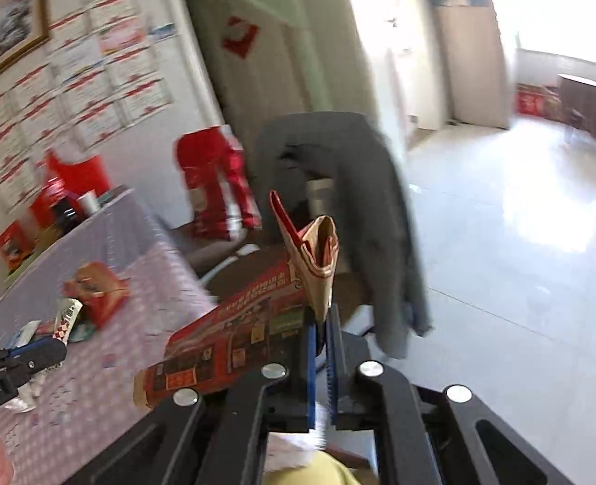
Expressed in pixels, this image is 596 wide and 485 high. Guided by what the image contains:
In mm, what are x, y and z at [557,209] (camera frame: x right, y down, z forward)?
(1575, -206, 1173)

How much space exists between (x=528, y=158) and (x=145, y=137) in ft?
9.159

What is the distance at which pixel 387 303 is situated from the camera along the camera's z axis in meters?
0.629

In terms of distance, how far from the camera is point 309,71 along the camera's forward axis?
6.116 feet

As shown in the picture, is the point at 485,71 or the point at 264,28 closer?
the point at 264,28

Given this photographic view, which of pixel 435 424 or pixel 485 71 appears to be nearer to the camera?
pixel 435 424

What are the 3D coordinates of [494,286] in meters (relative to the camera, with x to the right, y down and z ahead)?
(0.830, 0.186, 0.981)

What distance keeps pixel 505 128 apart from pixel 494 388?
2893mm

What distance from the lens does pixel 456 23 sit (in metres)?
1.956

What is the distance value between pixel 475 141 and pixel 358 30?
1558 millimetres

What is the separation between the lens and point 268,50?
6.154 ft

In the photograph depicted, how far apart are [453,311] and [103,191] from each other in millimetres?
1586

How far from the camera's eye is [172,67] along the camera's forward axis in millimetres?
1227

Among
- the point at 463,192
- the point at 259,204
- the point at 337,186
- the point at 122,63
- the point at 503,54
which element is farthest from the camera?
the point at 503,54

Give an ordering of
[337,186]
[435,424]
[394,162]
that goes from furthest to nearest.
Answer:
[337,186] → [394,162] → [435,424]

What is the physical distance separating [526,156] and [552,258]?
4.510 feet

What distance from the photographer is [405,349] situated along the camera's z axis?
0.810 metres

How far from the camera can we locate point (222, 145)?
3.066ft

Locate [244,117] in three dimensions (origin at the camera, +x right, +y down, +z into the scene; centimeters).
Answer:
(-50.0, -114.7, 239.9)

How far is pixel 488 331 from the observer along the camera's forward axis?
83.5 cm

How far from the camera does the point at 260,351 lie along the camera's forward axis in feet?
0.386

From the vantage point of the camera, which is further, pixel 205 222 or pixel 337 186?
pixel 205 222

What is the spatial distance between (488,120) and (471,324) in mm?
2685
